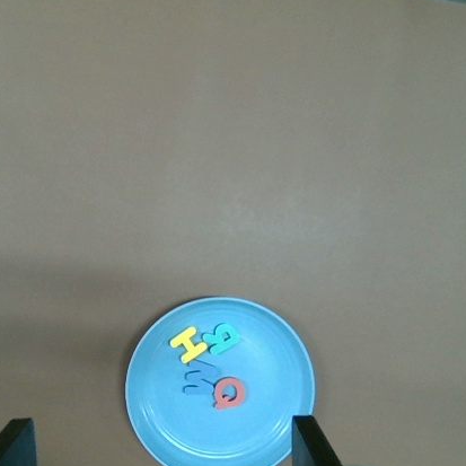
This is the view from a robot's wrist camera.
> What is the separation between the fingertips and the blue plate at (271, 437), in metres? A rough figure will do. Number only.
0.34
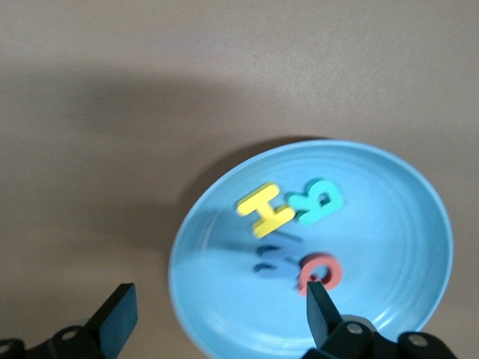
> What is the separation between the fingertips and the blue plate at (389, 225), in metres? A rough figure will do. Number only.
0.13
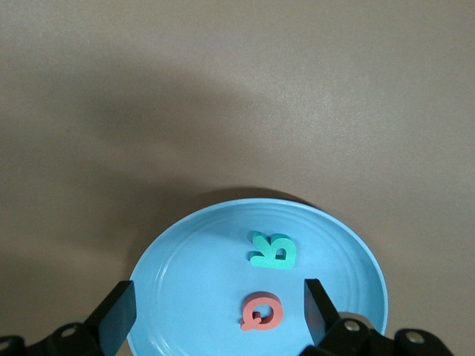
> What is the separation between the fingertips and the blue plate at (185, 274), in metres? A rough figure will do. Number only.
0.07
